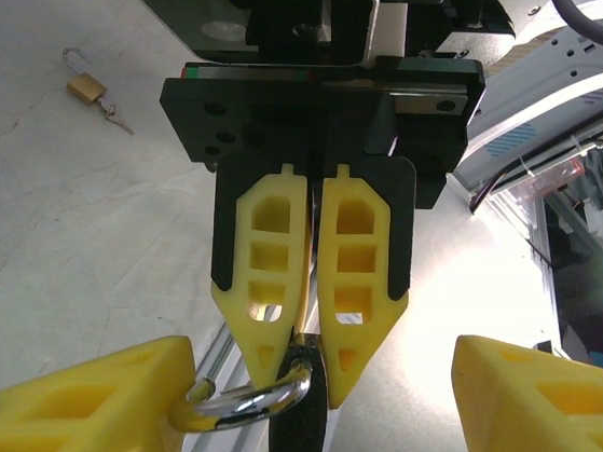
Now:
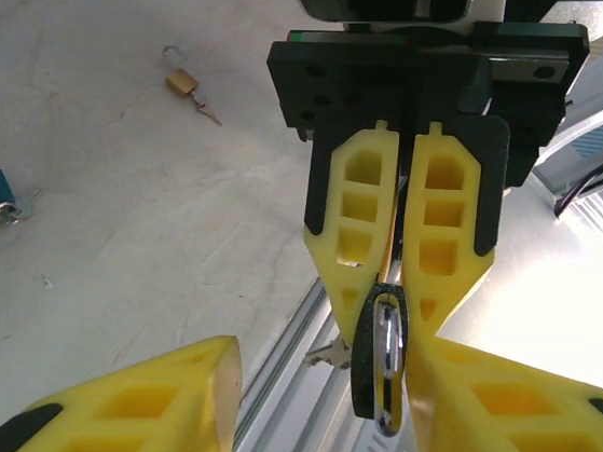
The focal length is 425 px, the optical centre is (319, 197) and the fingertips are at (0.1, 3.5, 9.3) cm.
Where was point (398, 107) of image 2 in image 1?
[305, 146]
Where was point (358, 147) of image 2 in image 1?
[264, 194]
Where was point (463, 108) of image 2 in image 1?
[369, 149]
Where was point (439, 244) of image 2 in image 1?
[354, 289]
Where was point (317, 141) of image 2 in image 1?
[220, 187]
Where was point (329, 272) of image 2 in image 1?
[241, 328]
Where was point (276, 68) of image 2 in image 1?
[171, 107]
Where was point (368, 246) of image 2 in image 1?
[281, 296]
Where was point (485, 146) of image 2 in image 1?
[394, 188]
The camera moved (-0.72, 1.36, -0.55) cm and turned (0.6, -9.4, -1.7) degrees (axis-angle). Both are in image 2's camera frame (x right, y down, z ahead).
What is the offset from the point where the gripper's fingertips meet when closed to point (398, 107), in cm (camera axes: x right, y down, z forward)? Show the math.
In image 1: (305, 146)
Lens distortion: small
With the camera's turn undone = (305, 146) rotated by (-0.6, 9.4, 1.7) degrees = (376, 151)
Shift in y = 151 − 107 = 44 px
Pixels from centre = 151 − 197 = -46 px
Depth = (focal length × move down − pixels from centre × move ahead) / shift = (425 × 1.36 − (-46) × (-0.55)) / 44 = (578 − 25.3) / 44 = 552.7 / 44 = 12.6 cm
Right of the camera = (x − centre x) × depth / focal length = (398 − 319) × 12.6 / 425 = 2.3 cm
Down from the camera = (y − centre y) × depth / focal length = (107 − 197) × 12.6 / 425 = -2.7 cm
From the fingertips = (right, down, depth) − fingertips = (2.3, -2.7, 12.6) − (0.1, 3.5, 9.3) = (2.2, -6.2, 3.3) cm
Between the fingers? no
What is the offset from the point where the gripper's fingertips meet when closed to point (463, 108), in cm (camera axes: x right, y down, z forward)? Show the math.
In image 1: (369, 149)
Lens distortion: small
With the camera's turn undone = (369, 149) rotated by (-0.6, 9.4, 1.7) degrees = (443, 155)
Shift in y = 155 − 108 = 47 px
Pixels from centre = 155 − 197 = -42 px
Depth = (focal length × move down − pixels from centre × move ahead) / shift = (425 × 1.36 − (-42) × (-0.55)) / 47 = (578 − 23.1) / 47 = 554.9 / 47 = 11.8 cm
Right of the camera = (x − centre x) × depth / focal length = (463 − 319) × 11.8 / 425 = 4.0 cm
Down from the camera = (y − centre y) × depth / focal length = (108 − 197) × 11.8 / 425 = -2.5 cm
From the fingertips = (right, down, depth) − fingertips = (4.0, -2.5, 11.8) − (0.1, 3.5, 9.3) = (3.9, -6.0, 2.5) cm
Between the fingers? no
